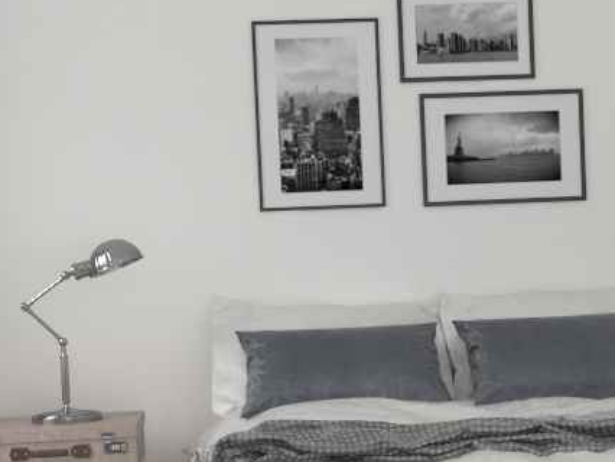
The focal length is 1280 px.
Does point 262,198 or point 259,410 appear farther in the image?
point 262,198

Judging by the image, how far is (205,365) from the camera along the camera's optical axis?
5.49 metres

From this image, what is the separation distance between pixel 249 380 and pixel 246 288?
66 centimetres

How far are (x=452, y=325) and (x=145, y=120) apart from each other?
5.15 ft

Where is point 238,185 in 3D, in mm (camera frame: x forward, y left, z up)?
(5540, 294, 192)

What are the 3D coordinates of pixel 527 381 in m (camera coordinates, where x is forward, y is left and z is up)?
(4.88, -0.85, -0.58)

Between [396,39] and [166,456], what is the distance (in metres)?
2.06

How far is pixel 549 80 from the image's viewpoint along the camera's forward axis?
5.65m

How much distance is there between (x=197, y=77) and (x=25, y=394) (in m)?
1.54

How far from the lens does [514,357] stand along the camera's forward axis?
4938mm

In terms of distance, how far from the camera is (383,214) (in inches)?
220

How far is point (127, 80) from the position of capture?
5.53 metres

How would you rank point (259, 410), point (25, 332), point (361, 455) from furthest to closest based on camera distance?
point (25, 332) → point (259, 410) → point (361, 455)

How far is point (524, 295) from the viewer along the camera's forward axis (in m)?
5.36

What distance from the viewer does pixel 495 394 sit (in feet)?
16.0

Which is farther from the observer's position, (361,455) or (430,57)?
(430,57)

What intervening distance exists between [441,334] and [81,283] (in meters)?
1.54

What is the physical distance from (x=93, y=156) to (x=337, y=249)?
3.65ft

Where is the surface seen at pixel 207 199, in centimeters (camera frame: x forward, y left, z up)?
(553, 43, 13)

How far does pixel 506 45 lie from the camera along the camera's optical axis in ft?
18.5

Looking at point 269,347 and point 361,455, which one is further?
point 269,347

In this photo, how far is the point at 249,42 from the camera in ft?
18.3

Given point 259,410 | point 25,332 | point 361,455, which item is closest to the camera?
point 361,455
